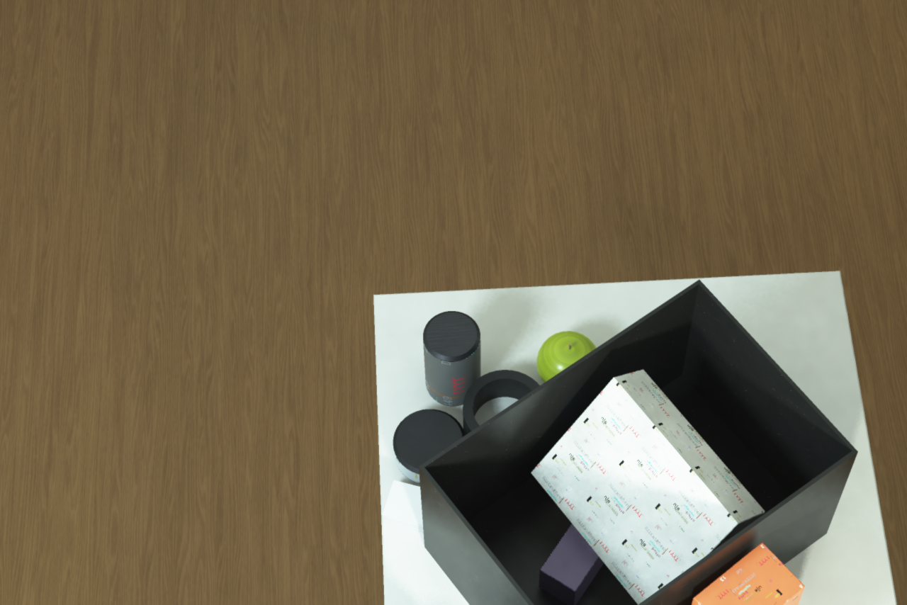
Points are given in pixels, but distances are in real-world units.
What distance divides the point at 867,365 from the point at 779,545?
106.8cm

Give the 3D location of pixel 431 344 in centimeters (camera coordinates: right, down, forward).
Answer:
(-2.5, 4.8, 225.3)

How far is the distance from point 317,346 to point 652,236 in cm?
58.8

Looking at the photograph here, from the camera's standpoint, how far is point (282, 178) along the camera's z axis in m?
3.362

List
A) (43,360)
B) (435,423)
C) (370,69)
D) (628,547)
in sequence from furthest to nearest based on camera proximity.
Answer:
(370,69) → (43,360) → (435,423) → (628,547)

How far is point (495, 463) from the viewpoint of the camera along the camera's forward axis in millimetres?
2193

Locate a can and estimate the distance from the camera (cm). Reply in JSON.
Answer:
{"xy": [451, 356], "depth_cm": 224.5}

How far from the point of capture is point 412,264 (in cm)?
327.5

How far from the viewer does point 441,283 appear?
3.257 metres

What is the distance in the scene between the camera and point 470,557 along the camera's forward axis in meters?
2.097

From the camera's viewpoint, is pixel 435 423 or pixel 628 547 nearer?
pixel 628 547

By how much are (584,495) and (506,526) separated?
138 mm

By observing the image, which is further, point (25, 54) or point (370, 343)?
point (25, 54)

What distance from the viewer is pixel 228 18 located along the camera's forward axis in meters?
3.532

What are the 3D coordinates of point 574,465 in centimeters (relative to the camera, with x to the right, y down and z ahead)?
(13.3, 17.9, 217.3)

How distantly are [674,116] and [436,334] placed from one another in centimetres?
127.2

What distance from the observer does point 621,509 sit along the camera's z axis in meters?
2.142

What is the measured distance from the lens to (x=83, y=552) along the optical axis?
303.1 centimetres
